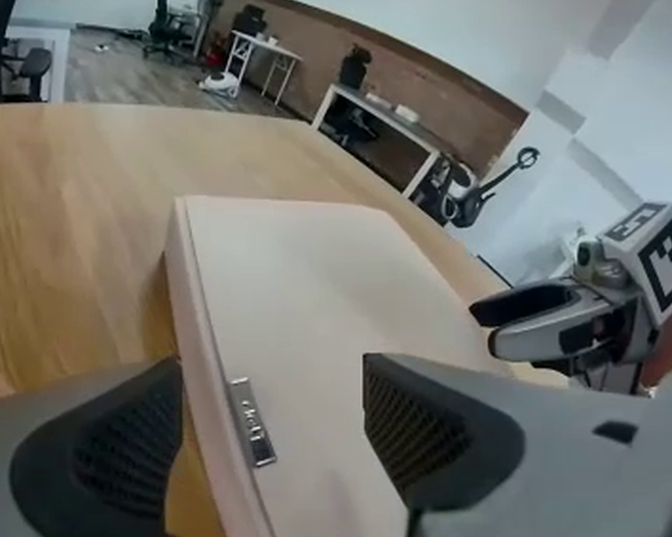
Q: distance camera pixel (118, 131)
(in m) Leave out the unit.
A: 0.3
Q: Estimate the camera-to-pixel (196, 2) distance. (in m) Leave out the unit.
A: 3.3
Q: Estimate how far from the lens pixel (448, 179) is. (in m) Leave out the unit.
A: 2.1
